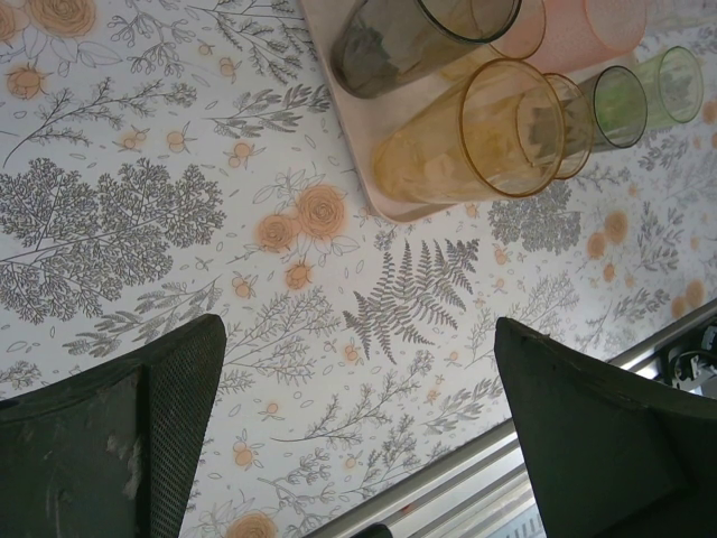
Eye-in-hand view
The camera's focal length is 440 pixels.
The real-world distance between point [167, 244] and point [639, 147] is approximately 53.8 cm.
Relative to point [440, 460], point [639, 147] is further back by 10.5 cm.
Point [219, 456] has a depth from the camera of 33.5 cm.
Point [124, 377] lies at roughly 9.0 cm from the camera.
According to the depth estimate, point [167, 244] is 31.6 cm from the camera.
